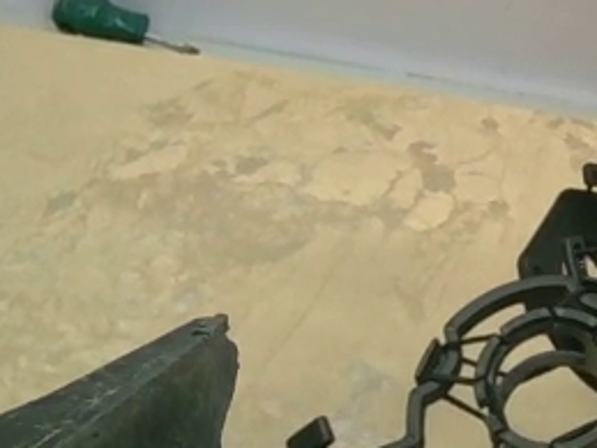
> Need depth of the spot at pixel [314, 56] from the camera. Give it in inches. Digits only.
30
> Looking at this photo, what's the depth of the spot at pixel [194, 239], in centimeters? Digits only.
63
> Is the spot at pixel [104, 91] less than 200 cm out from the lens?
yes
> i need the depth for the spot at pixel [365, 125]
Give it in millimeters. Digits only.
713
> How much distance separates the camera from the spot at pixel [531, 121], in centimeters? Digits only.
74
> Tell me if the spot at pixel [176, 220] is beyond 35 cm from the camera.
yes
